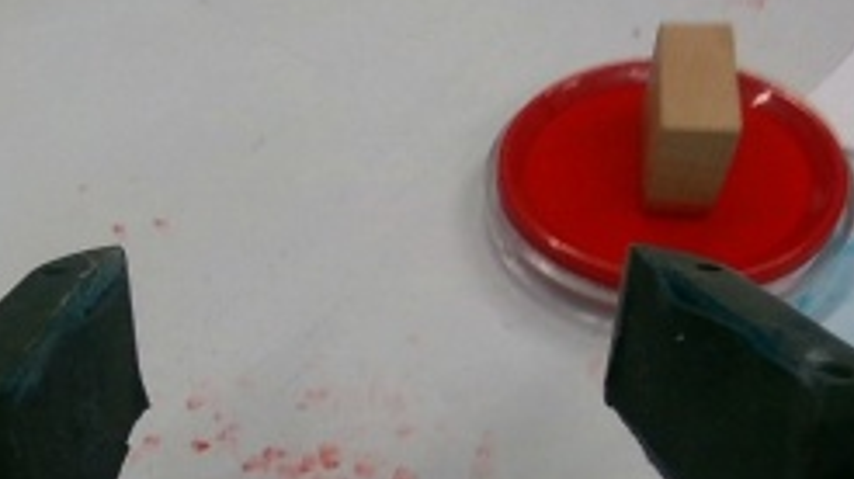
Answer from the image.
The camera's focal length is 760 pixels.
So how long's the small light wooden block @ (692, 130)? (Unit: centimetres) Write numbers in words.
Four centimetres.
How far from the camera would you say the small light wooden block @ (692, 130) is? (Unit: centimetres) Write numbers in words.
Fourteen centimetres.
